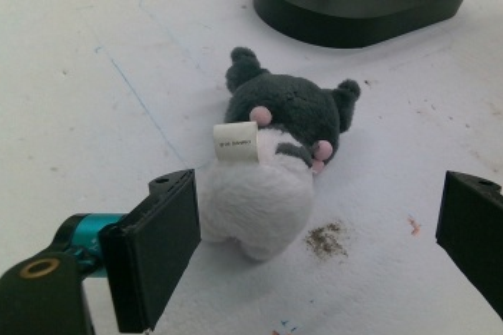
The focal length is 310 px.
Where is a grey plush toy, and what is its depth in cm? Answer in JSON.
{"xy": [283, 102], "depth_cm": 15.3}
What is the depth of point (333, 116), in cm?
16.7
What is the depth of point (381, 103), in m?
0.252
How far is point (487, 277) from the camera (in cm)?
7.9
